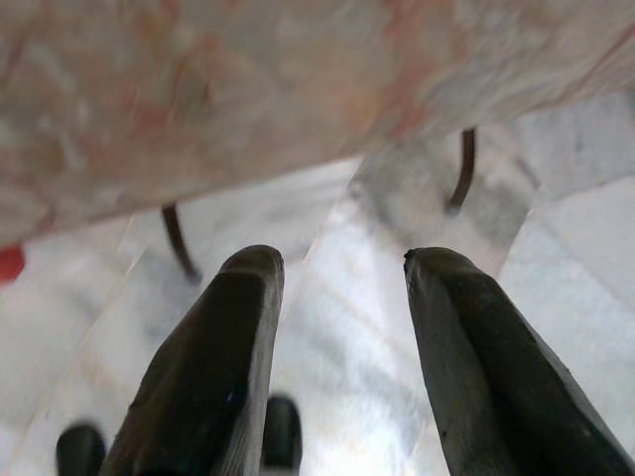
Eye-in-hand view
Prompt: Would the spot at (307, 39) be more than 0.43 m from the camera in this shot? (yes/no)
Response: no

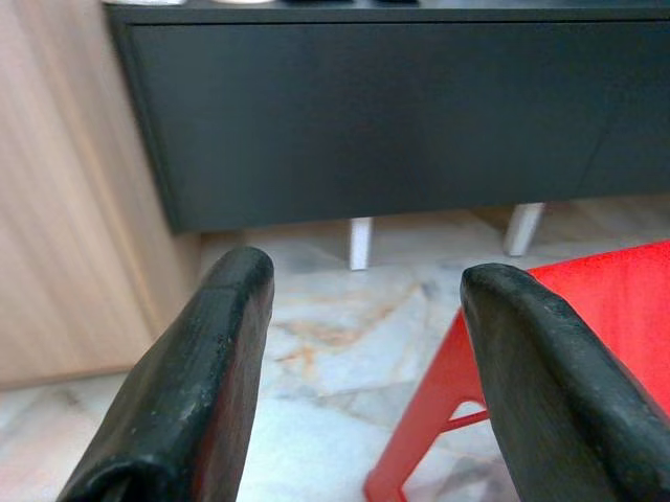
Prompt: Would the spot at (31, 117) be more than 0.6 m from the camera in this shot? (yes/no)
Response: no

